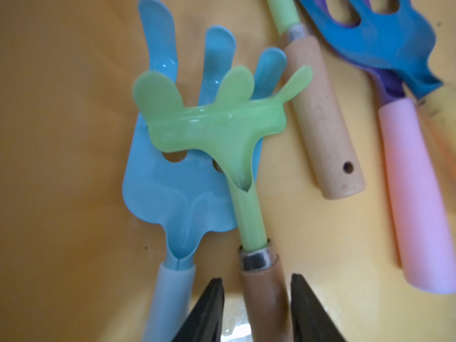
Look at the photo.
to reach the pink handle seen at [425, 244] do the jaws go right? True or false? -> true
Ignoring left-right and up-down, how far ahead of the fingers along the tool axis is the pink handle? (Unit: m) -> 0.011 m
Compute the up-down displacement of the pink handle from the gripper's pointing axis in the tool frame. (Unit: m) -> 0.014 m up
